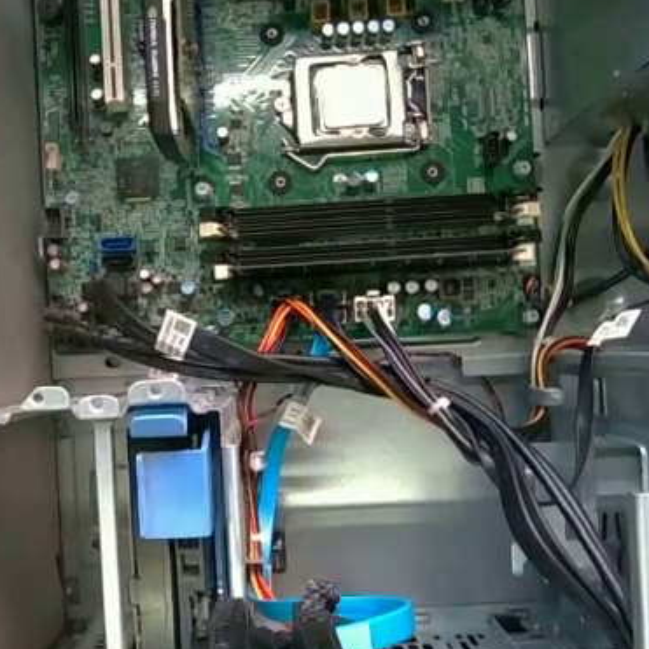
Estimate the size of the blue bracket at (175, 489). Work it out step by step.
Real size ≈ 4.0 cm
Endpoints: (167, 407), (180, 537)
Apparent size = √((180 − 167)² + (537 − 407)²) = 131 px
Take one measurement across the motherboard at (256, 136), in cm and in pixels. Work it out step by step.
Real size ≈ 24.3 cm
Endpoints: (42, 136), (532, 136)
Apparent size = 532 − 42 = 490 px
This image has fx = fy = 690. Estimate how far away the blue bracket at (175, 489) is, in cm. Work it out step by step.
Depth = focal length × real size ÷ apparent size = 690 × 4.0 ÷ 131 = 21.1 cm
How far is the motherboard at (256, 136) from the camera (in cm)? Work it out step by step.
Depth = focal length × real size ÷ apparent size = 690 × 24.3 ÷ 490 = 34.2 cm
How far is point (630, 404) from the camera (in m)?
0.257
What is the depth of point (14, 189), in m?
0.313
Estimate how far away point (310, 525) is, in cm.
36.2
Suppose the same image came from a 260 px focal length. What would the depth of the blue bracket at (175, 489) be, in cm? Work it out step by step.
Depth = focal length × real size ÷ apparent size = 260 × 4.0 ÷ 131 = 7.9 cm
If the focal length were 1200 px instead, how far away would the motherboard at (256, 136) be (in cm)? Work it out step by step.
Depth = focal length × real size ÷ apparent size = 1200 × 24.3 ÷ 490 = 59.5 cm
